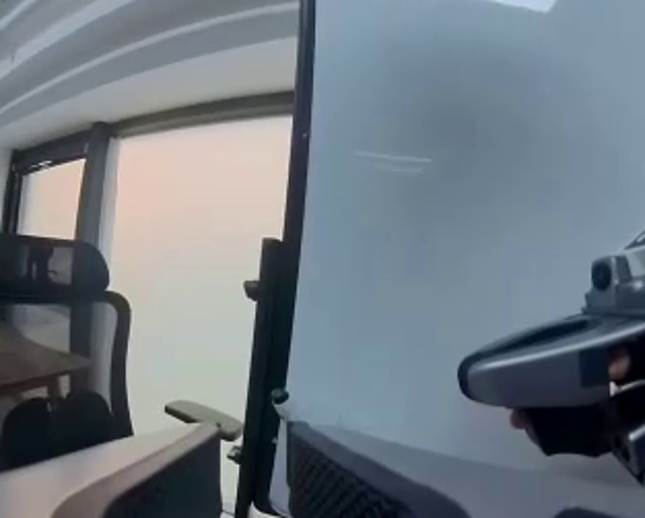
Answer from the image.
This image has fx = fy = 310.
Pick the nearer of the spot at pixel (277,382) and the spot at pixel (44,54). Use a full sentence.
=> Of the spot at pixel (277,382) and the spot at pixel (44,54), the camera is closer to the spot at pixel (277,382).
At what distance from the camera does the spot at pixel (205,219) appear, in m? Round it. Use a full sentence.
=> Along the camera's viewing axis, the spot at pixel (205,219) is 1.17 metres out.
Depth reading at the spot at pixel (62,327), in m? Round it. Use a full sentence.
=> The spot at pixel (62,327) appears at a camera distance of 0.63 metres.
